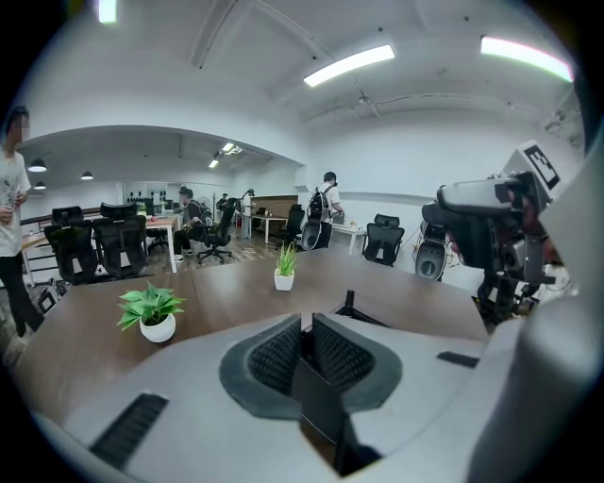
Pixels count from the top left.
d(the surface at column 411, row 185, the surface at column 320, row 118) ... 251 cm
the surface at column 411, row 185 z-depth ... 201 cm
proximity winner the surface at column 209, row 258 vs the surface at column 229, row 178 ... the surface at column 209, row 258
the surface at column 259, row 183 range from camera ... 512 cm
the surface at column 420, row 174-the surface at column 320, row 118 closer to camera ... the surface at column 420, row 174
